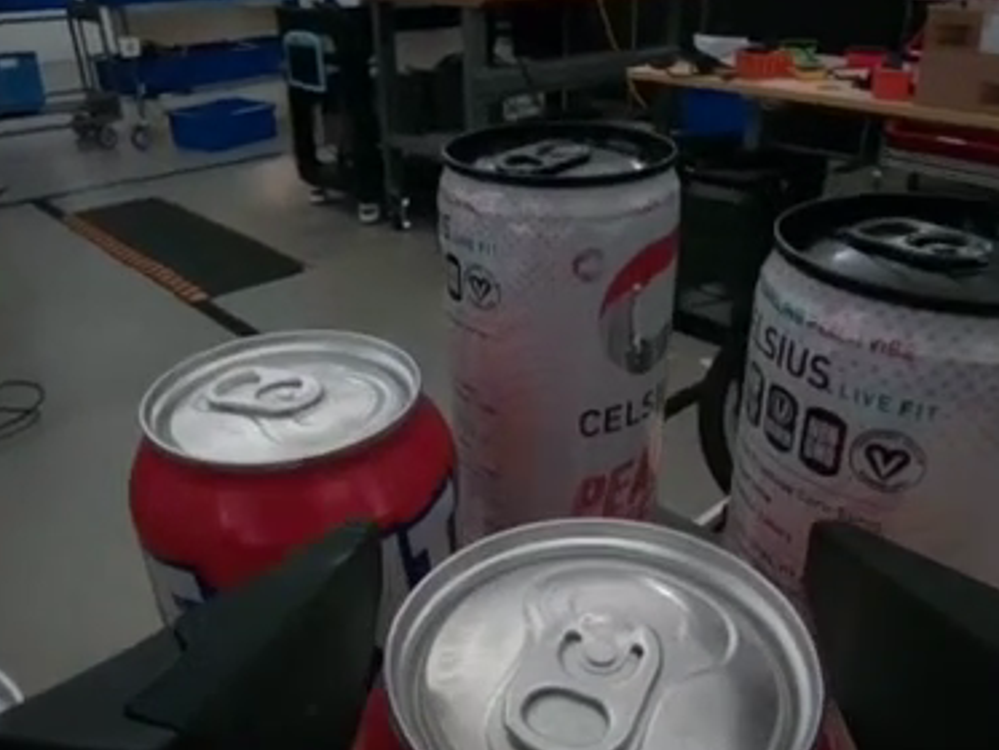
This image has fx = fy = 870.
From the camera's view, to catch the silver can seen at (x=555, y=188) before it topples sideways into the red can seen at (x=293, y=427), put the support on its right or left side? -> left
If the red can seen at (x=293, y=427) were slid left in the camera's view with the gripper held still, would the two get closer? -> no
